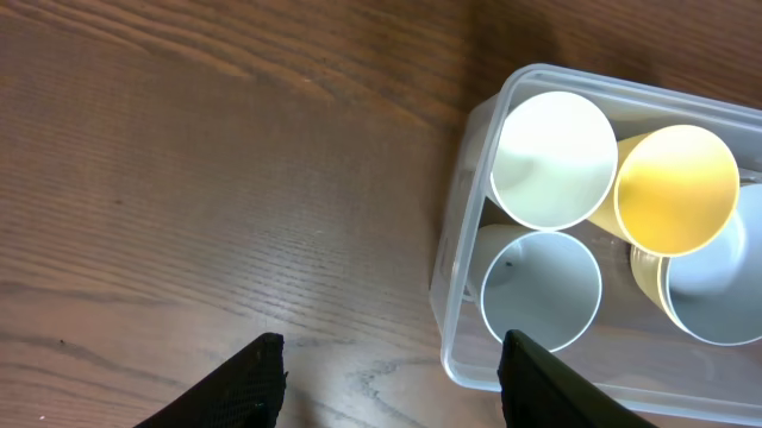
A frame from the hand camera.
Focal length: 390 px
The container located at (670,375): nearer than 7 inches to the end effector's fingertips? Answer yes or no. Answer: No
